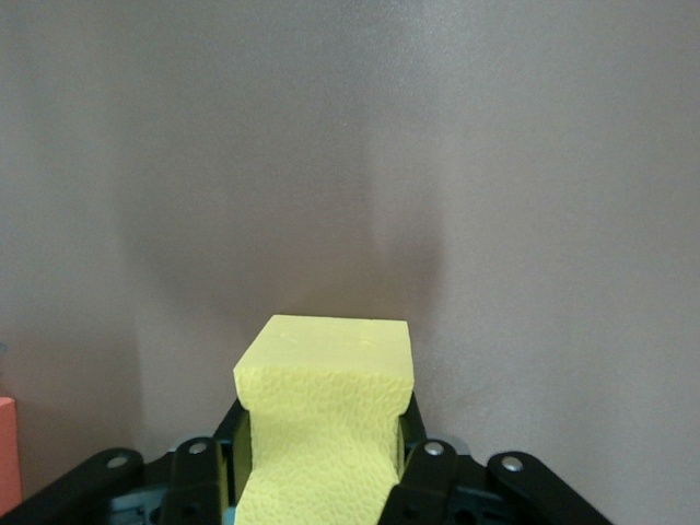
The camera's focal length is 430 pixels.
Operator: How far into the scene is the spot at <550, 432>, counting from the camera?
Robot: 7.7 inches
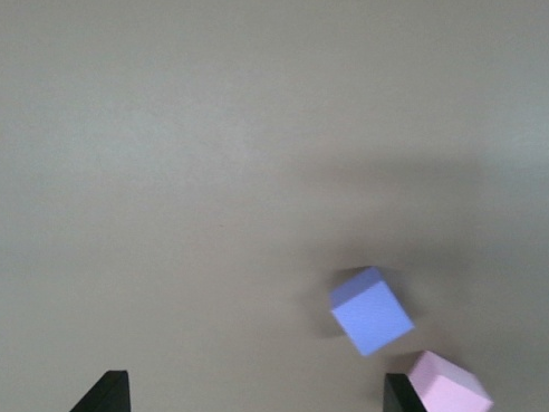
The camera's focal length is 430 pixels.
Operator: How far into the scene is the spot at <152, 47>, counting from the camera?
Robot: 18.8 inches
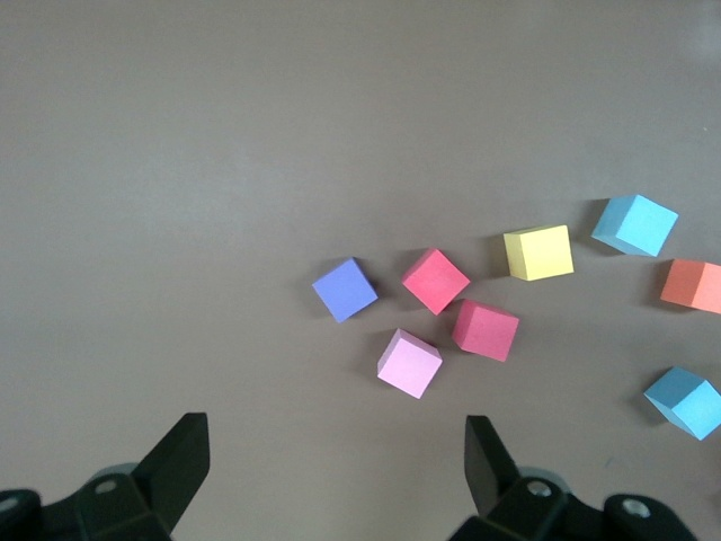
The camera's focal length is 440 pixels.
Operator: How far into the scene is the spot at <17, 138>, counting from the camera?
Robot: 23.0 inches
